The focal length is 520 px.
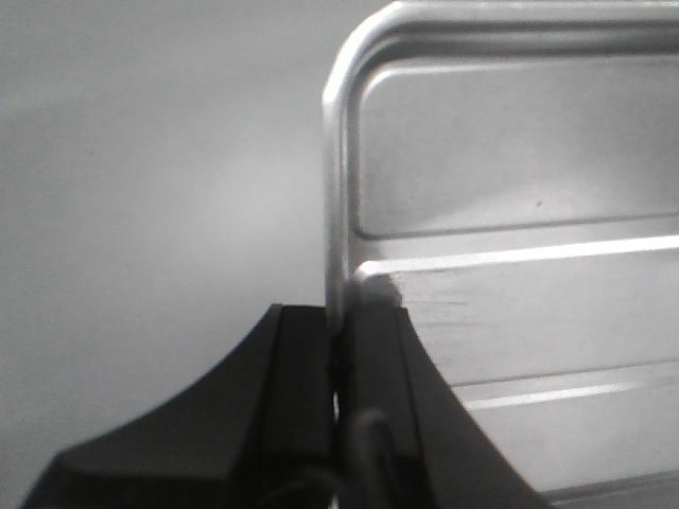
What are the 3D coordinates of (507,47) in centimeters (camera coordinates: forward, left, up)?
(12.5, -4.3, 4.3)

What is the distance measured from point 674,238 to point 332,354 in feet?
0.38

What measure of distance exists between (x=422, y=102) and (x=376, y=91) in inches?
0.47

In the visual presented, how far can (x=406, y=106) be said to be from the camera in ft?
0.42

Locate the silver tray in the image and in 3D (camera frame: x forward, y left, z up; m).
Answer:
[519, 224], at (0.147, -0.054, 0.002)

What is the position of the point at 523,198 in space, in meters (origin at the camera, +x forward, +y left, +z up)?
(0.144, -0.054, 0.009)

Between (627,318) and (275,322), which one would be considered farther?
(627,318)

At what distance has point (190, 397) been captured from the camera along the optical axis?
0.08m

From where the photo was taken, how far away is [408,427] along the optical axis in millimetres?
75

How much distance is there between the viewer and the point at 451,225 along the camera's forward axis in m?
0.14

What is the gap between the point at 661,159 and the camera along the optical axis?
0.475 ft

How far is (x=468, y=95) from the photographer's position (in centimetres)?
13.0

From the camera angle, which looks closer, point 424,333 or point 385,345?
point 385,345

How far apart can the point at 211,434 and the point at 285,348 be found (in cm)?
3.2

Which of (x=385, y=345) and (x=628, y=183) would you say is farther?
(x=628, y=183)

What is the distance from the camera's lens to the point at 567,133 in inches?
5.44

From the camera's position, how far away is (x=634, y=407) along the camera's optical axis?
0.590ft

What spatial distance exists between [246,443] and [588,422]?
15.4 cm
